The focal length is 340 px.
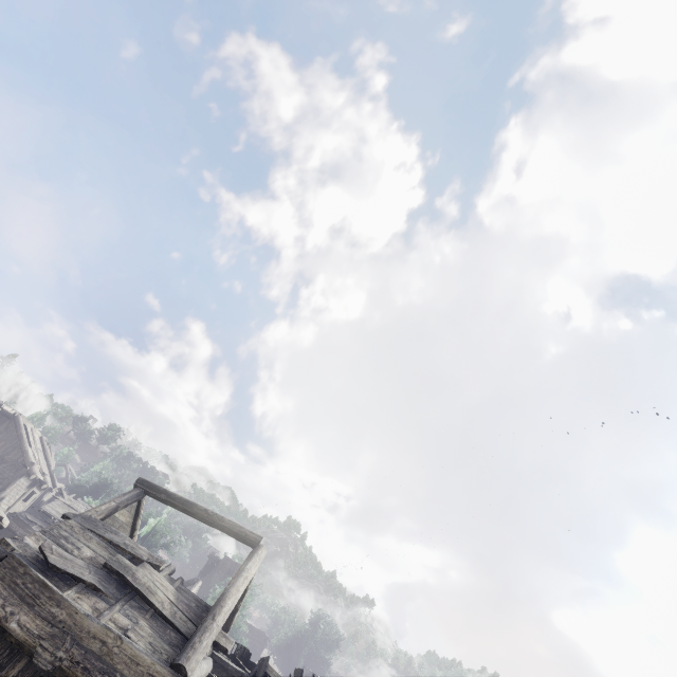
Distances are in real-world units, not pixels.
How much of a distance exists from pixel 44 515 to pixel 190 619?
92.0ft

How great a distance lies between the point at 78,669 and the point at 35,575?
2.00 meters

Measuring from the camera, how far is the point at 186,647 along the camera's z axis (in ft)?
22.4

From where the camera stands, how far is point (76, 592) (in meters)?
7.04

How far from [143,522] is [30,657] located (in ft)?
133

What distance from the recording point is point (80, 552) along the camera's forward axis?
26.3 feet

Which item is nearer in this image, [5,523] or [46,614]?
[46,614]

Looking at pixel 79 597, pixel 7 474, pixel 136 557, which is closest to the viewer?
pixel 79 597

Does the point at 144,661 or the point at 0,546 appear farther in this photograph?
the point at 0,546

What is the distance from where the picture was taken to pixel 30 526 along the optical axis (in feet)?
80.7

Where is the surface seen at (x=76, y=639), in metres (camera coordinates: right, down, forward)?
(-4.92, 5.66, 6.37)

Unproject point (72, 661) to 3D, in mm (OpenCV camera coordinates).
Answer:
(-4792, 5821, 6098)

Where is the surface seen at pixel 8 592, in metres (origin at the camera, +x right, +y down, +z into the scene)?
(-6.39, 4.93, 6.56)

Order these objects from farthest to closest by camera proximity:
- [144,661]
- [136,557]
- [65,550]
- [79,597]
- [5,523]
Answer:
[5,523] → [136,557] → [65,550] → [79,597] → [144,661]

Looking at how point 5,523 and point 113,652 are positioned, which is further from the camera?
point 5,523

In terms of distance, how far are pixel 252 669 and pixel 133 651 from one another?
27.4ft

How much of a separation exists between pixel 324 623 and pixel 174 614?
68956 millimetres

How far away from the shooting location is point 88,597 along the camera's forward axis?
7.07 metres

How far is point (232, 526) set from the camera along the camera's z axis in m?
11.6

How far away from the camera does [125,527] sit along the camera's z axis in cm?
1194

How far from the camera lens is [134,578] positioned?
7867 millimetres

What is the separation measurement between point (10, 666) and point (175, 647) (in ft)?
8.85

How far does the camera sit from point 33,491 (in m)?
31.1
